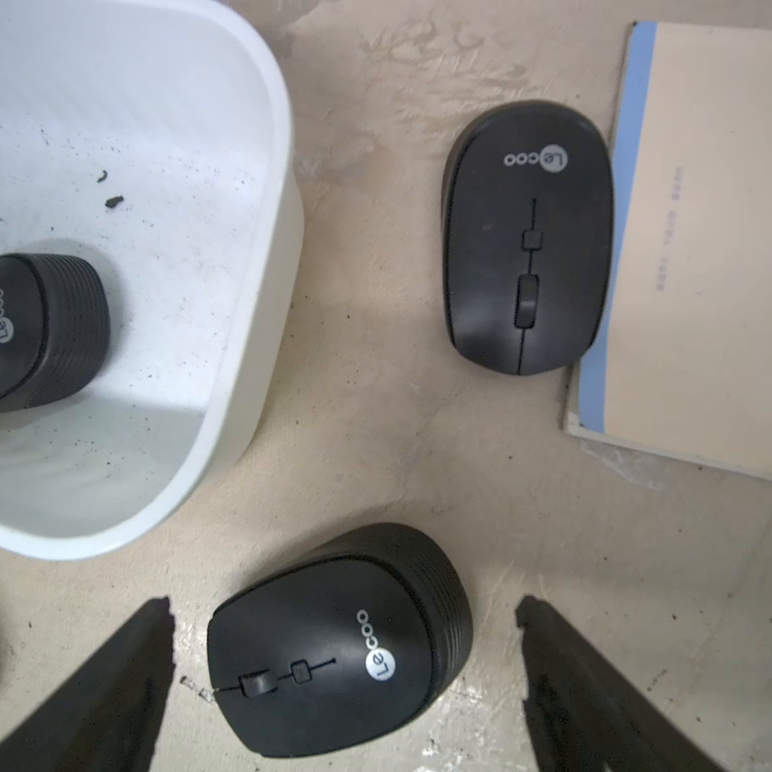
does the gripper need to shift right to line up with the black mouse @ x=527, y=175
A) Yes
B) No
A
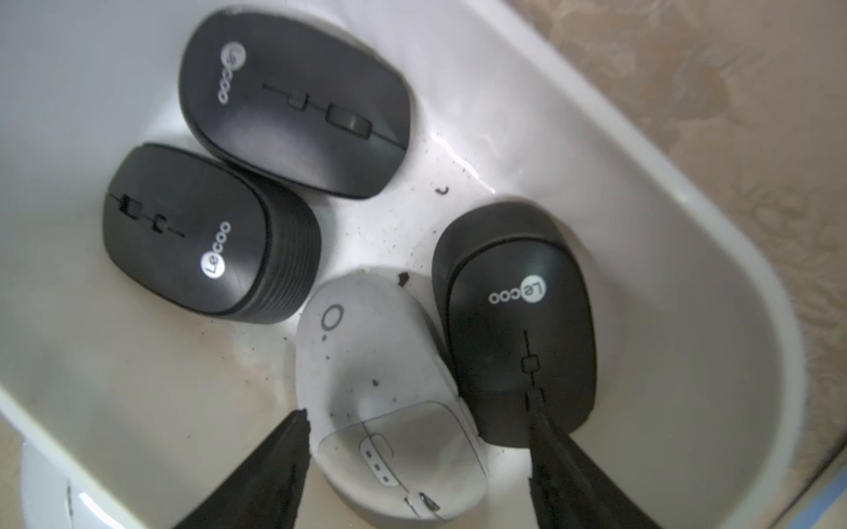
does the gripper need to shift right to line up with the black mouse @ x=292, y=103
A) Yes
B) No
B
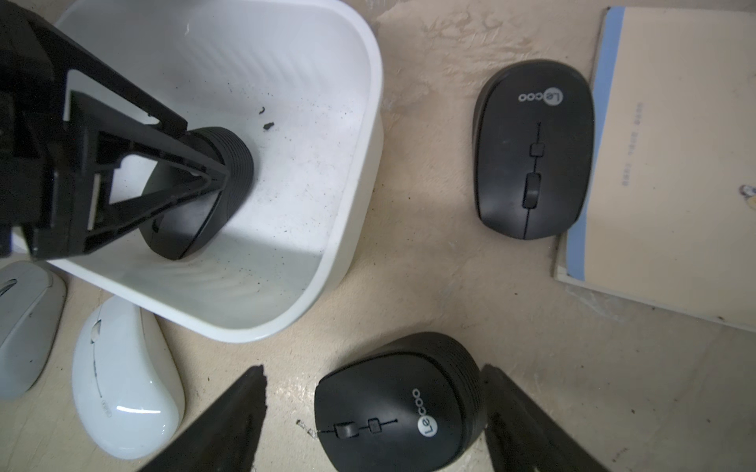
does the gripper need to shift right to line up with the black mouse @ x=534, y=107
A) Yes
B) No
A
